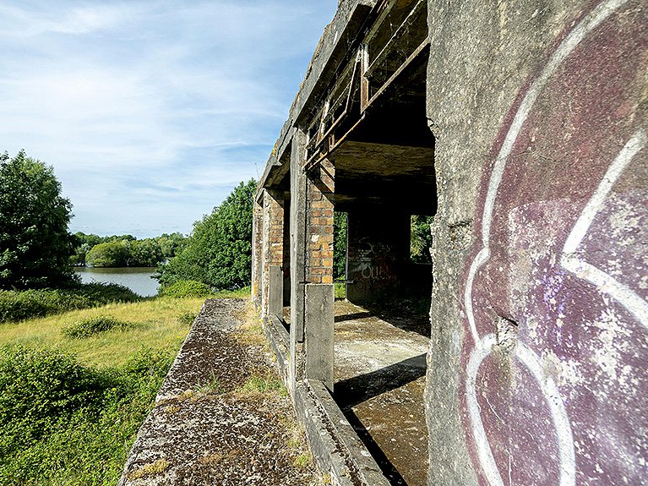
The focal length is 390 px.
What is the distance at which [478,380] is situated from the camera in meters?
1.21

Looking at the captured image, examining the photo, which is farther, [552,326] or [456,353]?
[456,353]

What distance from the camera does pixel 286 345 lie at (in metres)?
5.16

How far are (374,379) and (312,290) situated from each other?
143 centimetres

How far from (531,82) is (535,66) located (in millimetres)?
37

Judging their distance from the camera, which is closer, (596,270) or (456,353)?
(596,270)

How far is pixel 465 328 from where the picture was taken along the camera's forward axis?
1289 mm

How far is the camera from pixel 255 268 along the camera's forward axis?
993 cm

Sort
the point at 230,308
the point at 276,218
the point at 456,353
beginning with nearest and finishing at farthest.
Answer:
the point at 456,353
the point at 276,218
the point at 230,308

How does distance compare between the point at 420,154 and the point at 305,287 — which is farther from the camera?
the point at 420,154

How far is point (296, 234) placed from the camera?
4137 millimetres

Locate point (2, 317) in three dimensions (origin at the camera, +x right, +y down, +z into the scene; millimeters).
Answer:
(-12723, 2940, 15011)

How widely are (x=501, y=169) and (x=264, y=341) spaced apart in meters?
6.23

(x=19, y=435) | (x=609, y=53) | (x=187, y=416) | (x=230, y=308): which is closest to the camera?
(x=609, y=53)

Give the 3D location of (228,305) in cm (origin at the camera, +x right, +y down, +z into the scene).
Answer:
(-258, 168, 1044)

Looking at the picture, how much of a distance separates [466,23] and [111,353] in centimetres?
1151

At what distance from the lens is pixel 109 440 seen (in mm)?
4814

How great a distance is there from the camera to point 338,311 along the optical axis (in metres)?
9.31

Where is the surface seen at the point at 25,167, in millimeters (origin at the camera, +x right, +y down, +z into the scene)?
(-16410, -4129, 20944)

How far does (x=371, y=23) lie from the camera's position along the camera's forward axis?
241 centimetres

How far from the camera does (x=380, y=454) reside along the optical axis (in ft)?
10.1

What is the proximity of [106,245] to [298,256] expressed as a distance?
5948 centimetres

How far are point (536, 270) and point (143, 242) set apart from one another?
67.0 m
